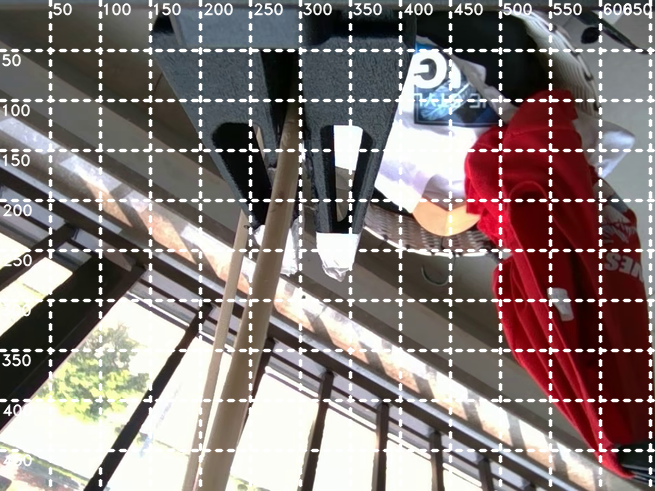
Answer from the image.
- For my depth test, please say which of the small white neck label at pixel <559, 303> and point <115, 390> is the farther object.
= point <115, 390>
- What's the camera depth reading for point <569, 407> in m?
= 0.344
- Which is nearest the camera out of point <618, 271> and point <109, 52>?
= point <618, 271>
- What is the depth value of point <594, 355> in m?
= 0.341
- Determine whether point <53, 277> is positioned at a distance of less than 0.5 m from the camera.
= Nope.
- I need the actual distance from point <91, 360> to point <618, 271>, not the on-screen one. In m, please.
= 0.695
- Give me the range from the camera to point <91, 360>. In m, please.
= 0.674
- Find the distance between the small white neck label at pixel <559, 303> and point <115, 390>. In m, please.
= 0.599
